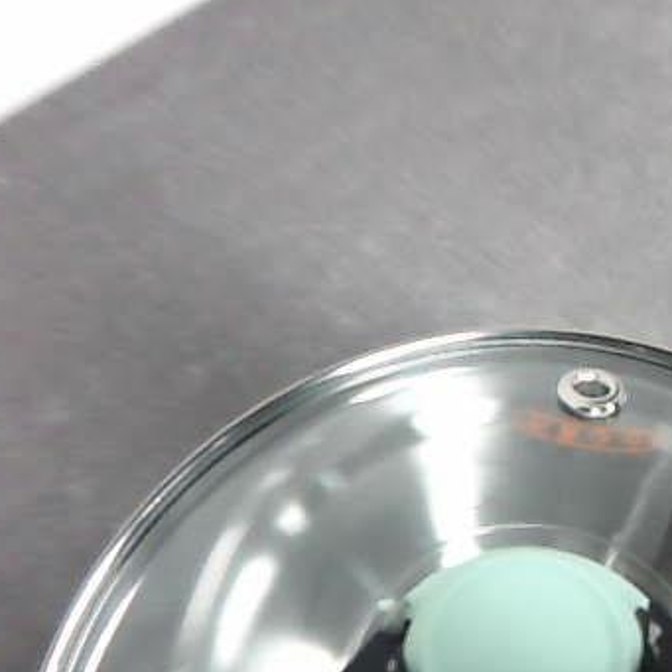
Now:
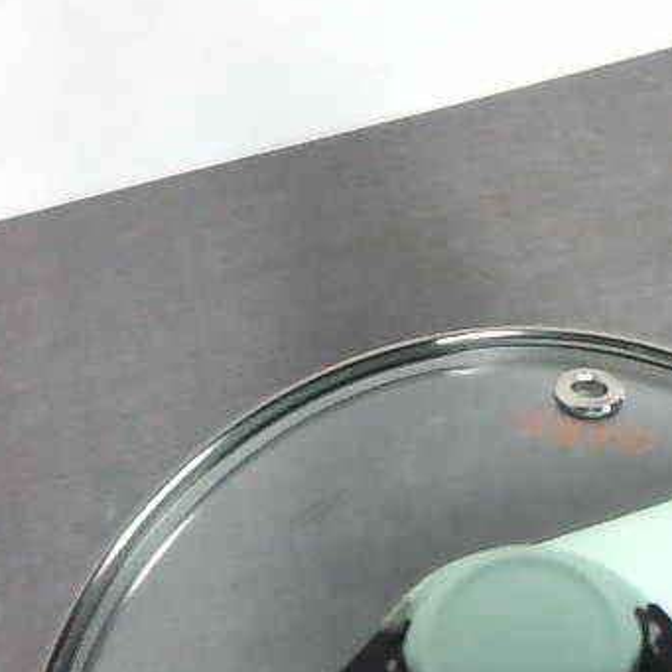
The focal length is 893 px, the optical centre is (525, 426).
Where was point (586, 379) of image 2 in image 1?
moved
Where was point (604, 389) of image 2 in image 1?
moved
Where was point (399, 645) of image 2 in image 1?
on the gripper
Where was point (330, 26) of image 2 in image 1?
out of view
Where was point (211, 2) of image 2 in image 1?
out of view
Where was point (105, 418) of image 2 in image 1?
out of view
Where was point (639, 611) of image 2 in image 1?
on the gripper
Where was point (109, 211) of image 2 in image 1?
out of view
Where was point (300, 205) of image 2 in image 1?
out of view
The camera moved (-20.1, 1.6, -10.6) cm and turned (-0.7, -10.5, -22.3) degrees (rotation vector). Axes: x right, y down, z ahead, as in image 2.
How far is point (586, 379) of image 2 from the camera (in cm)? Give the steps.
In image 1: it moved, so can't triangulate
Estimated depth ≈ 17.9 cm
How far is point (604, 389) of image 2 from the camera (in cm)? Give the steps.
In image 1: it moved, so can't triangulate
Estimated depth ≈ 17.9 cm
